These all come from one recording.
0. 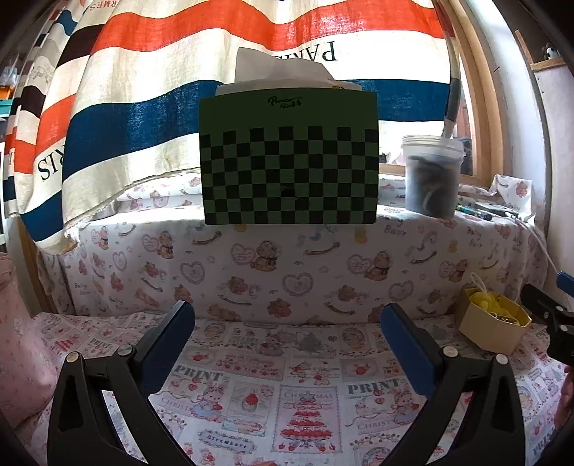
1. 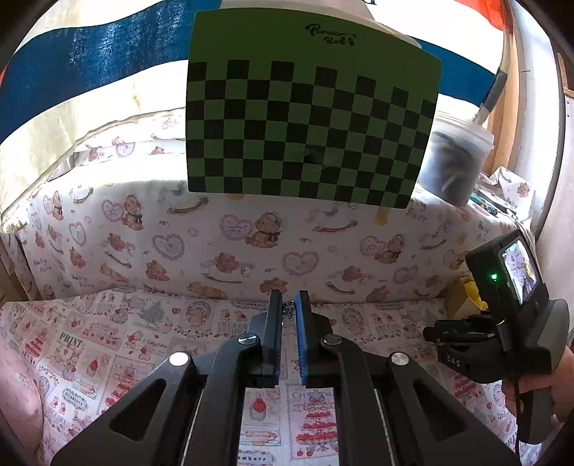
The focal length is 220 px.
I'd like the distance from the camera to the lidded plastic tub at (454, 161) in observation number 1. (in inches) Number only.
7.3

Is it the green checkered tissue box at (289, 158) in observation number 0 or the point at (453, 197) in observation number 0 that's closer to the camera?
green checkered tissue box at (289, 158) in observation number 0

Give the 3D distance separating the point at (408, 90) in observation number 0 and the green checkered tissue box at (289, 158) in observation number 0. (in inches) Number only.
8.3

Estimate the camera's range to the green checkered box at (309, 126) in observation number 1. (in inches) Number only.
4.9

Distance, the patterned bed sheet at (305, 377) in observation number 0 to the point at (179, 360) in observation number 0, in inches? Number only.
5.4

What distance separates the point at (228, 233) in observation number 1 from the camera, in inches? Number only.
7.5

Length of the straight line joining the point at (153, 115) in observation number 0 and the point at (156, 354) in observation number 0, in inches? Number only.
10.1

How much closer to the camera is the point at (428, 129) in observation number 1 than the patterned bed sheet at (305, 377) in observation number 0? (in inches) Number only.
2.6

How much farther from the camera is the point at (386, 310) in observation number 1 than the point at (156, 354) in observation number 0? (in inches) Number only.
7.2

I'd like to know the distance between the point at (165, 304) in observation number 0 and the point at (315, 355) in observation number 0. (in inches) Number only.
8.7

